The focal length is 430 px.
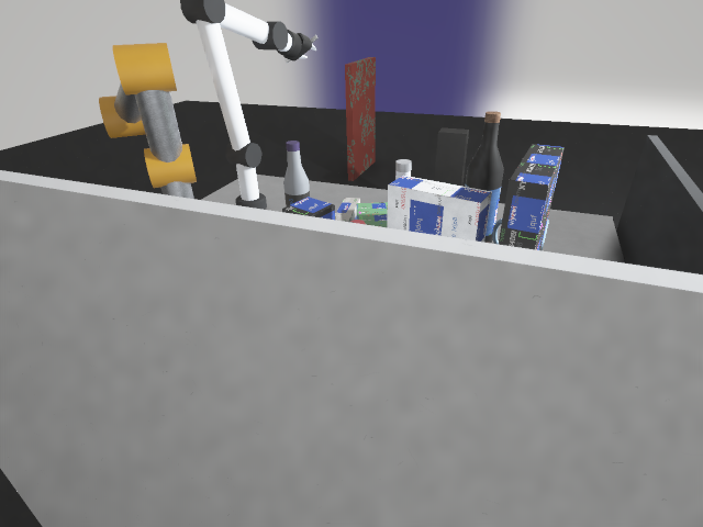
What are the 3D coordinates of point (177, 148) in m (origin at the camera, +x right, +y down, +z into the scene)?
(-0.375, -0.247, 0.925)

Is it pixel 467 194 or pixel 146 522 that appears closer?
pixel 467 194

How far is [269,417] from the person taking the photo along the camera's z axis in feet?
1.395

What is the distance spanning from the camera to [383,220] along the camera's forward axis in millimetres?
1013

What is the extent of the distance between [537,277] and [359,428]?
8.48 inches

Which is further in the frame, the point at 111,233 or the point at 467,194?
the point at 467,194

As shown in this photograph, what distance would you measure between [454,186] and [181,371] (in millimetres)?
491

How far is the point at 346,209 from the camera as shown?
3.685ft

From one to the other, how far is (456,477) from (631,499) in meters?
0.125

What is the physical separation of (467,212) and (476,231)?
0.032m

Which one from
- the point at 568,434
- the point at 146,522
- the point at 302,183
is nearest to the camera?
the point at 568,434

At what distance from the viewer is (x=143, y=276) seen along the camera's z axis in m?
0.389

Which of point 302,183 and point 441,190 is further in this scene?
point 302,183

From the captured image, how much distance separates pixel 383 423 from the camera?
14.34 inches

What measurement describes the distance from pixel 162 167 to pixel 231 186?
476 mm

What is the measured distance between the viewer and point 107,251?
39.2 centimetres

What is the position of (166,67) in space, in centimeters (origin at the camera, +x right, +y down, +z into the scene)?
(-34.4, -36.5, 80.0)

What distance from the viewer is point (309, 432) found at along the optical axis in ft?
1.351

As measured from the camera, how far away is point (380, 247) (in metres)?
0.279

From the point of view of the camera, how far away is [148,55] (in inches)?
31.03

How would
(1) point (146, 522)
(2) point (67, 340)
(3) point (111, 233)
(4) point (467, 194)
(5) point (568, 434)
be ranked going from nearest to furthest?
1. (5) point (568, 434)
2. (3) point (111, 233)
3. (2) point (67, 340)
4. (4) point (467, 194)
5. (1) point (146, 522)

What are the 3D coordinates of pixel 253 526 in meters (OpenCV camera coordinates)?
(-0.129, 0.346, 0.566)

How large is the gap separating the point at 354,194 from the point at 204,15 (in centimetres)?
60.0
